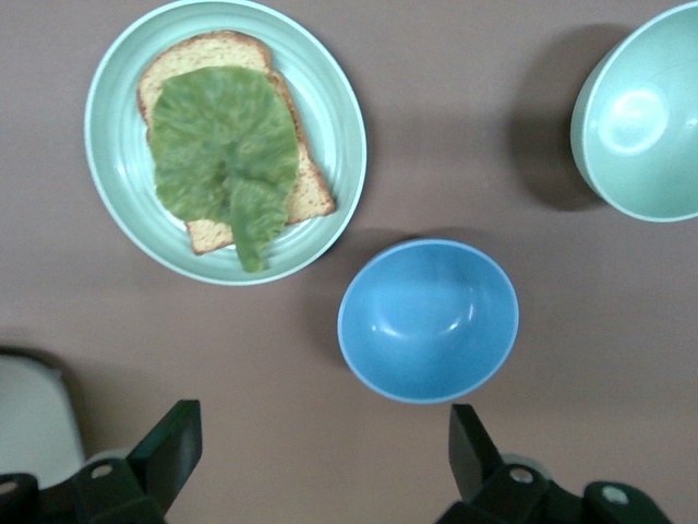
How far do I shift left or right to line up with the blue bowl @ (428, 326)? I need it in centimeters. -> right 7.6 centimeters
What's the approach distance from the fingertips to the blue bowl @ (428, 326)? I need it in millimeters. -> about 207 millimeters
